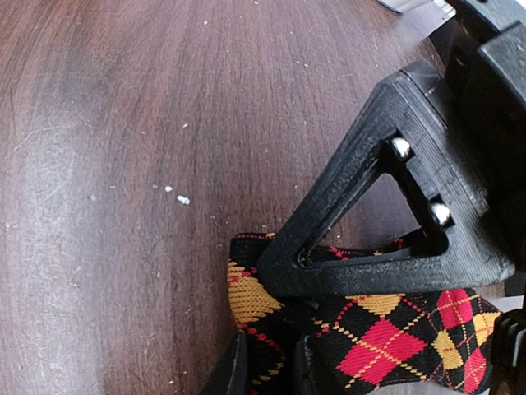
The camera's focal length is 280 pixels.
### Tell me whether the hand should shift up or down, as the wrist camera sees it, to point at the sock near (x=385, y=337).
down

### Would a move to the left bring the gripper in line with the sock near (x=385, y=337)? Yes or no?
no

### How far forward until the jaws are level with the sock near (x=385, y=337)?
1.7 centimeters

